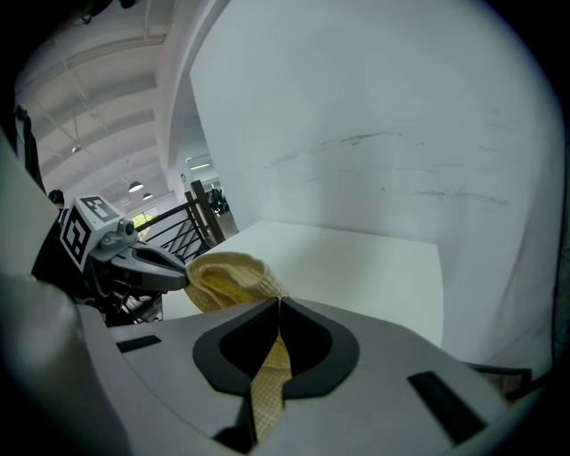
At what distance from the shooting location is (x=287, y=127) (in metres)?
0.419

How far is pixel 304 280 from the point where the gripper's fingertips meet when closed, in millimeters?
232

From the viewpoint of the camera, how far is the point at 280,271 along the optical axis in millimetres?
371

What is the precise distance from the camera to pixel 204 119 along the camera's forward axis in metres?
0.752

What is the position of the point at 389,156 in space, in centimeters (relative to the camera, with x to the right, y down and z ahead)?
(27.2, -18.7, 26.6)

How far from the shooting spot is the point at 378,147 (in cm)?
27.5

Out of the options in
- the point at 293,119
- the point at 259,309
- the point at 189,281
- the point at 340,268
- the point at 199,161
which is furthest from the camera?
the point at 199,161

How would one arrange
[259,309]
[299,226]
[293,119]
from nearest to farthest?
[259,309] → [293,119] → [299,226]

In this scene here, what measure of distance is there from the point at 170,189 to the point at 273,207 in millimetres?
5603

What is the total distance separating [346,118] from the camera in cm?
28.8

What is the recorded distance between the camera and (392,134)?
23.5 cm

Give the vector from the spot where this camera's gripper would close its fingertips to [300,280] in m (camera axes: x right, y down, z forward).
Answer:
(0.050, 0.075, 0.213)

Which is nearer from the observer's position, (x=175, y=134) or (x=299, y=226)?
(x=299, y=226)

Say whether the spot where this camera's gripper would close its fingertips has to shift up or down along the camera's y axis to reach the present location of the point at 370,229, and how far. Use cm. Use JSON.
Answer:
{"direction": "up", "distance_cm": 5.3}

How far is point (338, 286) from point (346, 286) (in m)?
0.017

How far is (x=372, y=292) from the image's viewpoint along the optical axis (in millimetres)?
225

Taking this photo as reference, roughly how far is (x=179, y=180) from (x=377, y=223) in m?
5.228

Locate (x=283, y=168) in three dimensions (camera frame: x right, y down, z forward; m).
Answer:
(0.001, -0.250, 0.525)

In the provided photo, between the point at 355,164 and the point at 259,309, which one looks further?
the point at 355,164

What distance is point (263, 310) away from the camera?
0.277 feet

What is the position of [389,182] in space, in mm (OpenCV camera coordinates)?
(286, -127, 296)

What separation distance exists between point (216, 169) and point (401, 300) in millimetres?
1222

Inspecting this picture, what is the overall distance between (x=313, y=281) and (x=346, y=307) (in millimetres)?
100

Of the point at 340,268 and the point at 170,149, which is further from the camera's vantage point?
the point at 170,149

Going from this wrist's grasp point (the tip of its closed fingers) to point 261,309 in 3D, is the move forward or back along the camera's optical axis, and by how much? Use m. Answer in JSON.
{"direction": "back", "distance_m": 0.021}

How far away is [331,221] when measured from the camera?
48.7cm

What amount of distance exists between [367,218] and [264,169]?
0.487m
